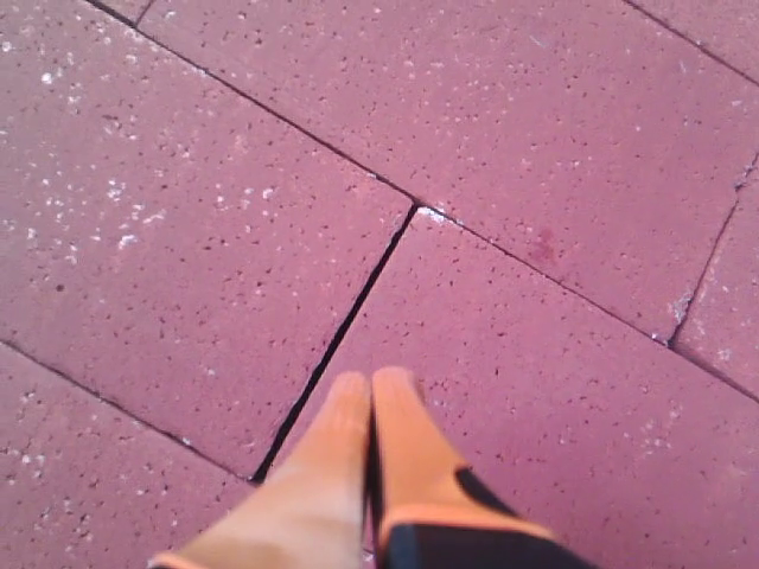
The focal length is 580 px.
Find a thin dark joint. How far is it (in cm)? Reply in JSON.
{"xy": [359, 300], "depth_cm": 22.1}
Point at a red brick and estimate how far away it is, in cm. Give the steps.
Location: (203, 227)
Edges: (56, 367), (218, 86)
Apparent size = √((218 - 56)² + (367 - 86)²) = 324 px
Actual size ≈ 11.8 cm
Depth = focal length × actual size / apparent size = 580 × 11.8 / 324 = 21.1 cm
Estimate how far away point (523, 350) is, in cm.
22.2
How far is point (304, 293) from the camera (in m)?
0.218
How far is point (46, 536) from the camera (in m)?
0.196
